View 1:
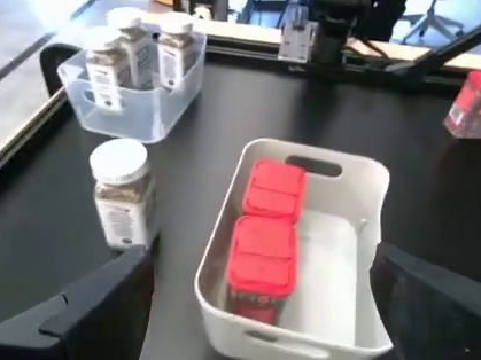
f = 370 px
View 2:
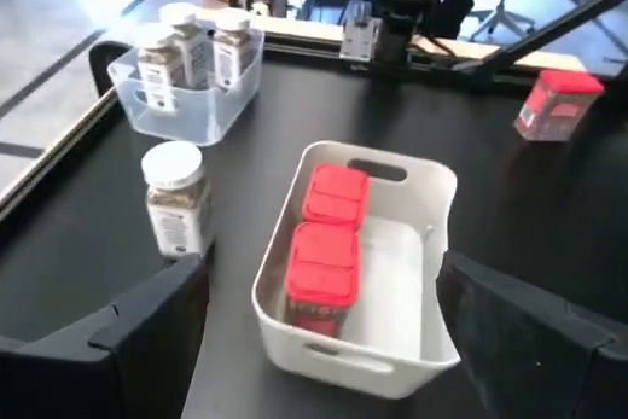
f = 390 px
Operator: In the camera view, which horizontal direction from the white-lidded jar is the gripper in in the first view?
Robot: Right
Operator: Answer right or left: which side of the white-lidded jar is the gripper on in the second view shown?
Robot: Right
